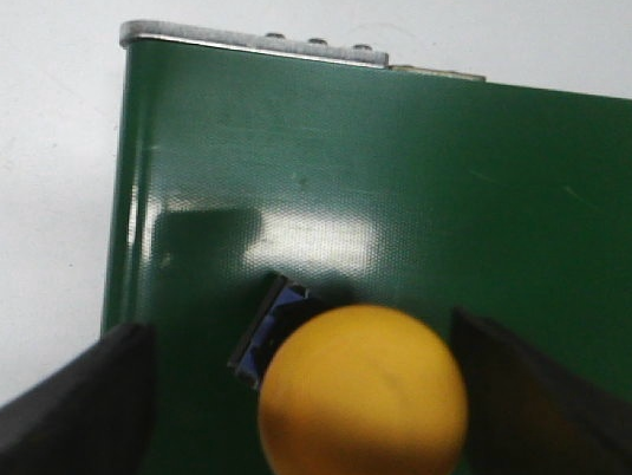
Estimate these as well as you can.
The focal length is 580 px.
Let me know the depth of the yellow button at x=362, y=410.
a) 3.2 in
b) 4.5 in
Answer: b)
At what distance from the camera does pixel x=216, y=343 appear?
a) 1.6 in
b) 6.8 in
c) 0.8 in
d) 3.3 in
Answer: b)
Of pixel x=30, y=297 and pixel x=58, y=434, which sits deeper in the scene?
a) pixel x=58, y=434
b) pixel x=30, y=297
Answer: b)
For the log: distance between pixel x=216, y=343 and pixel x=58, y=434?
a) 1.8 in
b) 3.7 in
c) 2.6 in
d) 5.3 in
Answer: b)
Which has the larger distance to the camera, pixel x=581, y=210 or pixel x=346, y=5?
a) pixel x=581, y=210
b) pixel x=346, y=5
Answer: b)
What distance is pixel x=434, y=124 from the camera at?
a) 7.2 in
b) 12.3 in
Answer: a)
